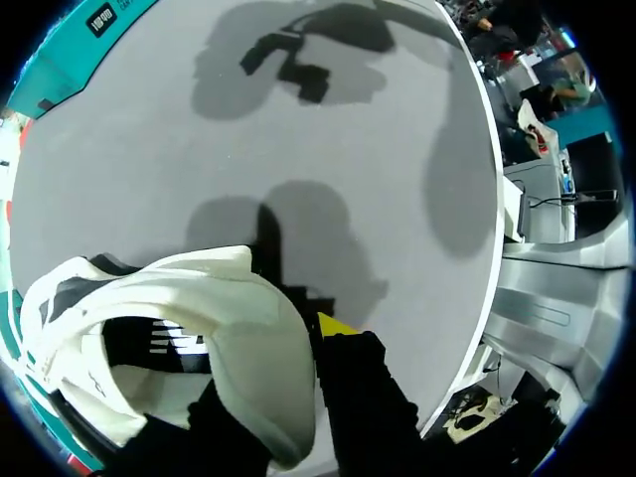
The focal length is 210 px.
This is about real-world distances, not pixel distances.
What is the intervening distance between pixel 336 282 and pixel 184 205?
134 millimetres

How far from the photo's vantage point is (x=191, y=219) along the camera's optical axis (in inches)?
5.58

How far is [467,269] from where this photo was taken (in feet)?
0.617

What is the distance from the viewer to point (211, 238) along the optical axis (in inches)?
5.71

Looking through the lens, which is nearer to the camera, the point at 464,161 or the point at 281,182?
the point at 281,182

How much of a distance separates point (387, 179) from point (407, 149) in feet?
0.137

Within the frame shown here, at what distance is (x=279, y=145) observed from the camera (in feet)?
0.494

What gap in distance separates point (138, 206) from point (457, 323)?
34.9 centimetres

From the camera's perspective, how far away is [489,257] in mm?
197

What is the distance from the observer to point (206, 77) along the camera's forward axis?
0.445ft

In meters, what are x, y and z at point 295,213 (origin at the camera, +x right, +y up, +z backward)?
(-0.011, 0.018, -0.155)

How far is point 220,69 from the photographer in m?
0.137

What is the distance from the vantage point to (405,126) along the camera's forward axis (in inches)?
6.63

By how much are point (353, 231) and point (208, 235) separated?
0.111 metres

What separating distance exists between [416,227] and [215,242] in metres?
0.169

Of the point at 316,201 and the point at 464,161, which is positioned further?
the point at 464,161

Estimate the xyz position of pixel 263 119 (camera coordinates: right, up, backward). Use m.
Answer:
(-0.038, 0.095, -0.147)

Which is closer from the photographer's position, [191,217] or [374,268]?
[191,217]

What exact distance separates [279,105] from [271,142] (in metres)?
0.036

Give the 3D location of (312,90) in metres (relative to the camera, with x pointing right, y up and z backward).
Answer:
(0.001, 0.129, -0.152)

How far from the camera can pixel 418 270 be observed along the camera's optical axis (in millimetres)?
175
